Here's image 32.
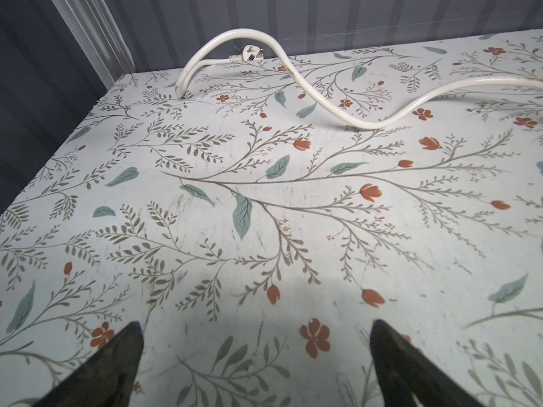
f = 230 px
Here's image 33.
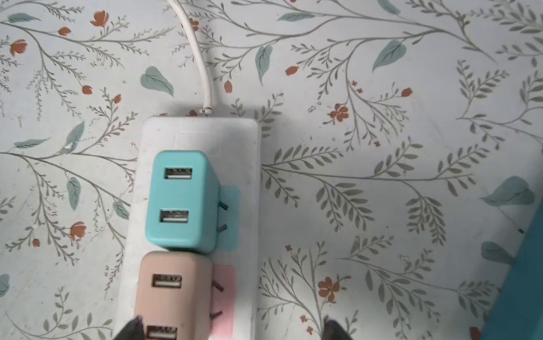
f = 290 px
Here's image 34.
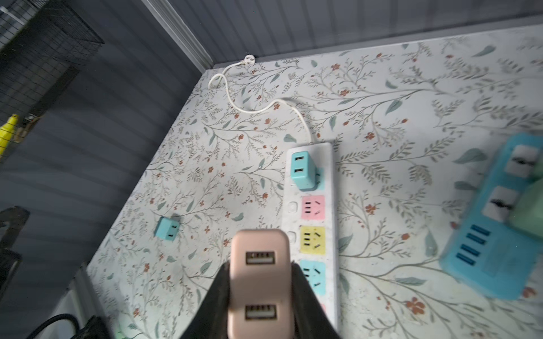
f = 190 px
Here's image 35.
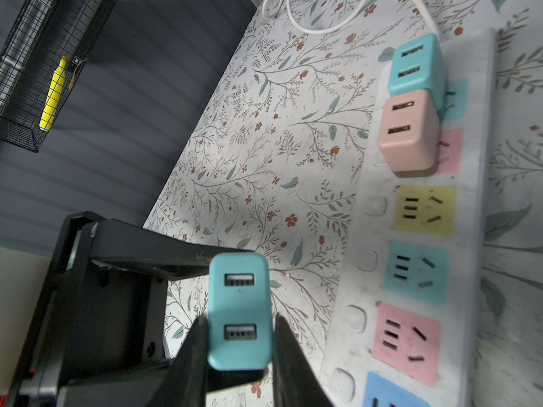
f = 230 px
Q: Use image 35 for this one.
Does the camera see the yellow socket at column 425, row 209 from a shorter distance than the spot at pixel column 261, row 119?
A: Yes.
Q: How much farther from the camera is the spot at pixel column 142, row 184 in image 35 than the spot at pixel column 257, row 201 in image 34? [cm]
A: 25.1 cm.
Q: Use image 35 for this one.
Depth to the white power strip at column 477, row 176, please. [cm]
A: About 16.8 cm.
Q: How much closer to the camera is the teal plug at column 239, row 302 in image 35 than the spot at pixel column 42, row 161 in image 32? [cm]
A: 18.2 cm.
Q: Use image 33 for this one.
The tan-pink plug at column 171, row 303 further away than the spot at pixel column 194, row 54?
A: No.
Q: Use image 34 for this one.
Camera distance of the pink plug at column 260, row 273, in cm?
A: About 7.7 cm.
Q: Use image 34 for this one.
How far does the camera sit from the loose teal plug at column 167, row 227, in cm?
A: About 41.7 cm.
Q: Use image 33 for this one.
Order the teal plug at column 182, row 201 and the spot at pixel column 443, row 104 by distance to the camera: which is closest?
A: The teal plug at column 182, row 201.
